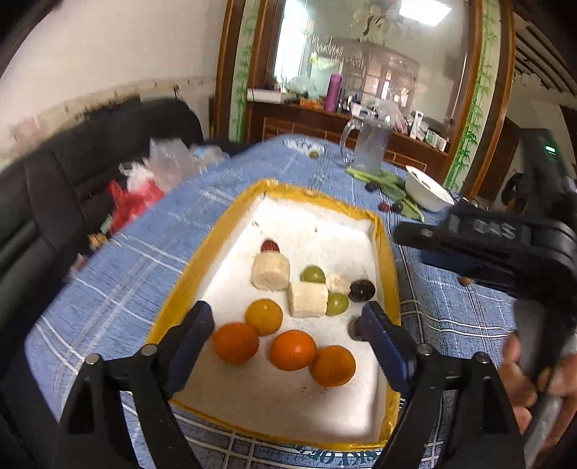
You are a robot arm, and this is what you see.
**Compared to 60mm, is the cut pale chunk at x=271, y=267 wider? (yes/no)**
no

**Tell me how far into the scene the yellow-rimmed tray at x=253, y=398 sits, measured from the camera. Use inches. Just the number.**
5.5

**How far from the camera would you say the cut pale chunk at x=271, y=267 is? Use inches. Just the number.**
8.1

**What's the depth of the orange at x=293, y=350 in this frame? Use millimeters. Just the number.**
148

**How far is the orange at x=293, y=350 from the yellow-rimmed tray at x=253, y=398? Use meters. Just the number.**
0.052

